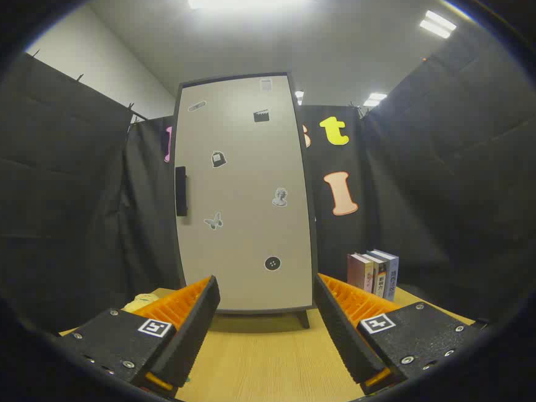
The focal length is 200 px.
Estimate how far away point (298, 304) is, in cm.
40.8
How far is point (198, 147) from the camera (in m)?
0.489
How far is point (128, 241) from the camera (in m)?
1.024
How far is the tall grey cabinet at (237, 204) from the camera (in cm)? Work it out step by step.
Actual span ≈ 33.3 cm
Edge pixels: (175, 210), (311, 198)
Span in the image = sqrt((311 - 175)^2 + (210 - 198)^2) = 137 px
Depth = focal length * actual span / span in the image = 200 * 33.3 / 137 = 48.6 cm
